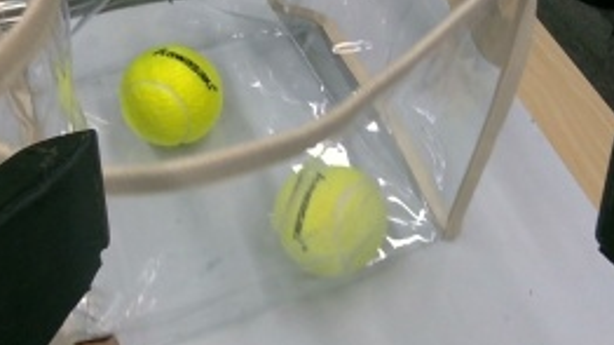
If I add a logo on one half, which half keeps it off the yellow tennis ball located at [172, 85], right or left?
right

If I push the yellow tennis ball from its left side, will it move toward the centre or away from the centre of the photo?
toward the centre

